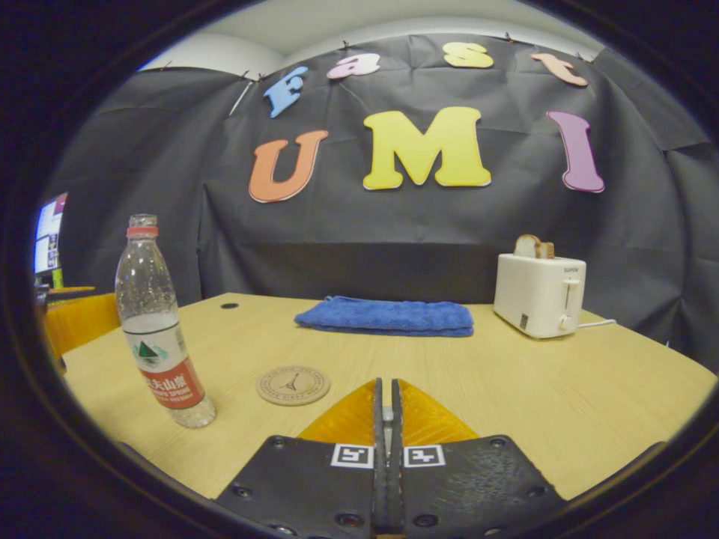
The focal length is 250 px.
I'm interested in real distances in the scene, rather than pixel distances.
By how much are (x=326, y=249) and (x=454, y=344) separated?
1.573 ft

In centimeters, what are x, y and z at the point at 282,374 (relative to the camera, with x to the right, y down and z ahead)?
(-10.6, 15.6, 27.9)

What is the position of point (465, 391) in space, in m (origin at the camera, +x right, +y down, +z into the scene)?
(0.121, 0.165, 0.229)

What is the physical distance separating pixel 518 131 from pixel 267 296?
1020 mm

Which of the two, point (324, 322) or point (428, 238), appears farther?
point (428, 238)

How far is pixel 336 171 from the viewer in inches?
28.06

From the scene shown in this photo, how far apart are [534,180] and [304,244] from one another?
71.5 cm

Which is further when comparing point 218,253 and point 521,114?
point 218,253

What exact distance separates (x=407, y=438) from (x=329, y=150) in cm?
85.2

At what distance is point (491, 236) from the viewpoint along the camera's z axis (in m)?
0.560

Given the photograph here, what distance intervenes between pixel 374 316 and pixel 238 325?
0.309 m

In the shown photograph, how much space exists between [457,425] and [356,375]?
233 mm

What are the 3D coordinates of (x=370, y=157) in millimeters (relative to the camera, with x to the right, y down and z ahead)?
(24, -398, 677)

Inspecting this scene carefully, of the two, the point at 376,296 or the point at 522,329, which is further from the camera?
the point at 376,296

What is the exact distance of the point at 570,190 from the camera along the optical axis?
17.30 inches

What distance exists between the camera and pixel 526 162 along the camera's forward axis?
488mm

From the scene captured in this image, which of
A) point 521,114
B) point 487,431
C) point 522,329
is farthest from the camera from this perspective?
point 521,114

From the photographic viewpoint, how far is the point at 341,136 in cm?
71.1

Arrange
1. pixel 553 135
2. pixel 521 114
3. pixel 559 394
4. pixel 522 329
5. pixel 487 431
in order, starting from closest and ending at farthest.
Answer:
1. pixel 487 431
2. pixel 559 394
3. pixel 522 329
4. pixel 553 135
5. pixel 521 114

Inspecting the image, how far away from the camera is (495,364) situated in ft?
0.928

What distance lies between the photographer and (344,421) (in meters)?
0.090

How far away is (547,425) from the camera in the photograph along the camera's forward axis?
0.128 meters

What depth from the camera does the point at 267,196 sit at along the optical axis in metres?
0.784
